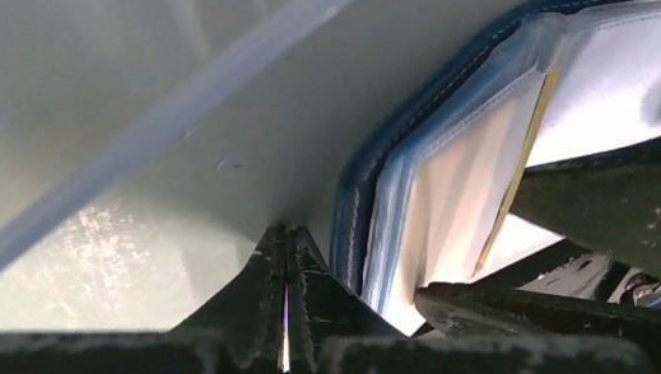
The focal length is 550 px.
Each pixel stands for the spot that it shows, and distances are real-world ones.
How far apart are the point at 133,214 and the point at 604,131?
14.6 centimetres

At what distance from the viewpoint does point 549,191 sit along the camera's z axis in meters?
0.16

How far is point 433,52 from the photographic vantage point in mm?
134

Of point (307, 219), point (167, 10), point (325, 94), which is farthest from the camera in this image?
point (307, 219)

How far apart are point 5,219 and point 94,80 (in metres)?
0.04

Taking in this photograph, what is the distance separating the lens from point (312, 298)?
94 mm

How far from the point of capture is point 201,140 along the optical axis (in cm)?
11.6

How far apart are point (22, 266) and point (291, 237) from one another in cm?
6.2

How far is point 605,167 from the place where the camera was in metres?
0.14

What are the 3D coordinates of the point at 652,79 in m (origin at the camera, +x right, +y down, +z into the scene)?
(0.100, -0.034, 0.175)

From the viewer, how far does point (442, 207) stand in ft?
0.50

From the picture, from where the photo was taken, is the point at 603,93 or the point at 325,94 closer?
the point at 325,94

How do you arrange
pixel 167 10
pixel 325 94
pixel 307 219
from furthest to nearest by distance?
pixel 307 219
pixel 325 94
pixel 167 10

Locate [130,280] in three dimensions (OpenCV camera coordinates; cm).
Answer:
(-5.0, 2.3, 13.4)

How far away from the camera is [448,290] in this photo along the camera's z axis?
144mm

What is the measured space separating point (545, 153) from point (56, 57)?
139mm

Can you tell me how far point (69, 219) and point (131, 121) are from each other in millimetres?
27

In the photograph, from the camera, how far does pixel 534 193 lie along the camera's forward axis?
0.16 m

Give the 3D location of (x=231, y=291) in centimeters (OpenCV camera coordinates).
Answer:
(-1.8, 1.9, 9.8)

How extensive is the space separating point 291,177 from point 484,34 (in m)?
0.06

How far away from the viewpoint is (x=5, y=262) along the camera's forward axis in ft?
0.36

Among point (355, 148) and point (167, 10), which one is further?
point (355, 148)

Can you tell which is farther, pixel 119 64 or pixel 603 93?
pixel 603 93
